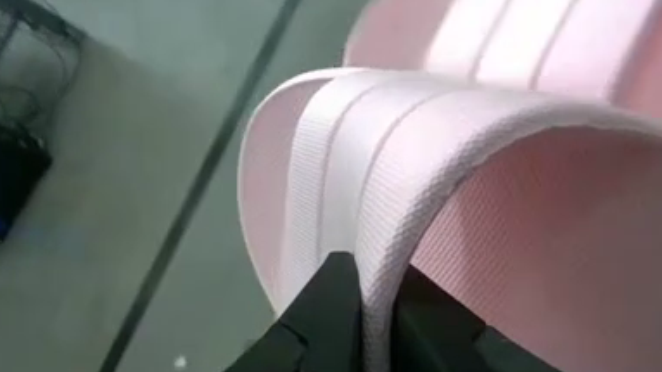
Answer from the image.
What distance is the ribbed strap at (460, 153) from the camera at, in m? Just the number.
0.09
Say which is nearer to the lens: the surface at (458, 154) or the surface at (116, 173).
surface at (458, 154)
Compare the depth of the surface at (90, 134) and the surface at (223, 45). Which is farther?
surface at (90, 134)
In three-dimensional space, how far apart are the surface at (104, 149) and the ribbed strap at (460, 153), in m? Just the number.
2.43
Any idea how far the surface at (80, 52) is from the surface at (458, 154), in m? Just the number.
2.96
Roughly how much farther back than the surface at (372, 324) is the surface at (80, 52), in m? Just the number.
2.61
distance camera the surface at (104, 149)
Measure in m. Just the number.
2.31
